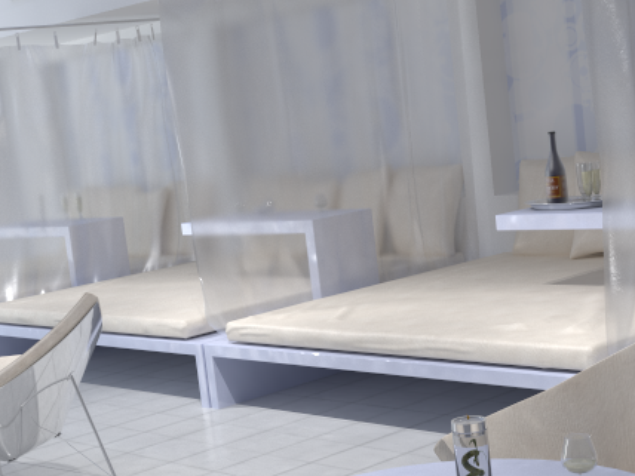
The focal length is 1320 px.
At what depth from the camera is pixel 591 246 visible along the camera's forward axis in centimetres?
648

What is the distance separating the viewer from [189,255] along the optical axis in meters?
8.69

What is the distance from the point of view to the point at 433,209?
7.00m

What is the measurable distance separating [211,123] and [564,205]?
5.28ft

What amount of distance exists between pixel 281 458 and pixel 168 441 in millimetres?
672

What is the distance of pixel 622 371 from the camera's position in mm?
3408

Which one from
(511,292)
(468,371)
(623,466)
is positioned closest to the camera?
(623,466)

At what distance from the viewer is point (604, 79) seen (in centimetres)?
429

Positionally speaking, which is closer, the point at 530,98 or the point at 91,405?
the point at 91,405

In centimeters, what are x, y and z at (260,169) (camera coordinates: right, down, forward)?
(-27, -32, 616)

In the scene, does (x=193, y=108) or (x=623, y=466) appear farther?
(x=193, y=108)

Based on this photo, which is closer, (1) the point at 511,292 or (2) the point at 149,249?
(1) the point at 511,292

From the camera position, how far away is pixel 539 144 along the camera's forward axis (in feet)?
23.5

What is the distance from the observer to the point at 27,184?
781cm

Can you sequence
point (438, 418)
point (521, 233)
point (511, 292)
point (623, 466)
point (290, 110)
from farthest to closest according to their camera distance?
point (521, 233) > point (290, 110) > point (511, 292) > point (438, 418) > point (623, 466)

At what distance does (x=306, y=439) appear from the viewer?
205 inches

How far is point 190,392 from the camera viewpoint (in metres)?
6.35

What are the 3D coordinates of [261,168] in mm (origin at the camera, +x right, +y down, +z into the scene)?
(-262, -325, 6166)

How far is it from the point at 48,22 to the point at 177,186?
4.32 ft

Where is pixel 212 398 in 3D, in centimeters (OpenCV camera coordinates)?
(-47, 73, 593)

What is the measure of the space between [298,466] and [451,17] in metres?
3.12

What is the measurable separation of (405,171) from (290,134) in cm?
79

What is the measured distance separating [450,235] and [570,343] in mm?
2610
